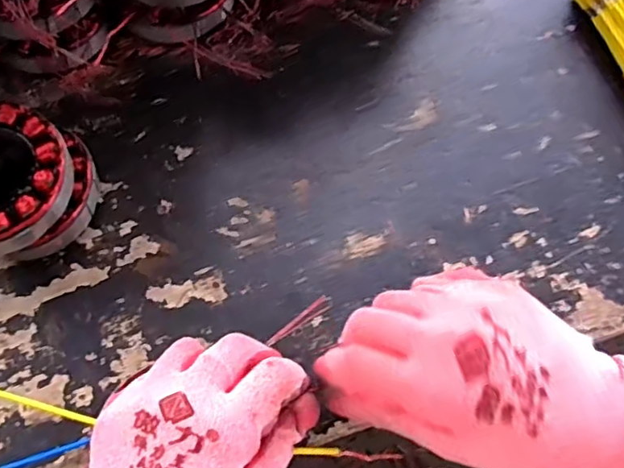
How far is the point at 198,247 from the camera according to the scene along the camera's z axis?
0.36 m

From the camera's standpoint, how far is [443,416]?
0.25m

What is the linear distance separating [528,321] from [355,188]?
0.15 meters

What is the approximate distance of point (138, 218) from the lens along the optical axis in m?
0.36

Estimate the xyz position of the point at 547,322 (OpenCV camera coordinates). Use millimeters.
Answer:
(93, 36, 273)

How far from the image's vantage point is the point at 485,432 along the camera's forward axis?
9.76 inches

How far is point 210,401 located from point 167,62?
10.09 inches

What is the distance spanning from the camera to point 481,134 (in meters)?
0.41

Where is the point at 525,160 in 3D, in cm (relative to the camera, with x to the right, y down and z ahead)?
(12.8, -4.7, 40.8)

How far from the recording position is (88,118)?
0.38m

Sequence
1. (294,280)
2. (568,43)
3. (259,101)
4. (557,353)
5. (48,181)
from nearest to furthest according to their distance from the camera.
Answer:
(557,353), (48,181), (294,280), (259,101), (568,43)

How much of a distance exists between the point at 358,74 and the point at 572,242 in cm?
16.9

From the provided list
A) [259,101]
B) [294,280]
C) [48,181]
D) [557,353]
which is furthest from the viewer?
[259,101]

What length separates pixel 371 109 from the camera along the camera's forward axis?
0.41 metres

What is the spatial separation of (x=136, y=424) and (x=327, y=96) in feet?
0.85

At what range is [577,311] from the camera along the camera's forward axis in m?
0.37

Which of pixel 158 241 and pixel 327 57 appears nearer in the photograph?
pixel 158 241

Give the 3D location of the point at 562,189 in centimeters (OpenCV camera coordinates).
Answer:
(14.7, -2.8, 40.2)

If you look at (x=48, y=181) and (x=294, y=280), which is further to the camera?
(x=294, y=280)

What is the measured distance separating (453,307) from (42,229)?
215mm

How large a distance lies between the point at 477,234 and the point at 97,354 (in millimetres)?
236

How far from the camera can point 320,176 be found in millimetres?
390

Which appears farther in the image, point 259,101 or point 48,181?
point 259,101
